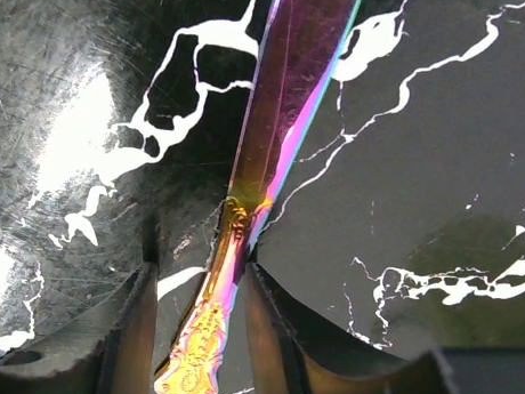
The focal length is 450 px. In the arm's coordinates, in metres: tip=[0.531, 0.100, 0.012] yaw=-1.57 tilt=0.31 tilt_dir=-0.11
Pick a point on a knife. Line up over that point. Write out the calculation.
Knife: pixel (303, 59)
Spot straight below the gripper: (198, 266)
Gap right in the image ≈ 0.026 m
Gap up in the image ≈ 0.070 m
Image right, in the arm's axes = (cos(yaw), sin(yaw)) = (cos(-1.57), sin(-1.57)) = (0.001, -1.000)
Image up, in the arm's axes = (-sin(yaw), cos(yaw)) = (1.000, 0.001)
Move = gap right × image right + gap up × image up = 0.026 × (0.001, -1.000) + 0.070 × (1.000, 0.001) = (0.070, -0.026) m
Target = tip + move = (0.531, 0.100) + (0.070, -0.026) = (0.601, 0.074) m
Length of the move = √(0.070² + (-0.026)²) = 0.075 m
Lined up before moving (within 0.02 m)? 0.075 ≥ 0.02, so no
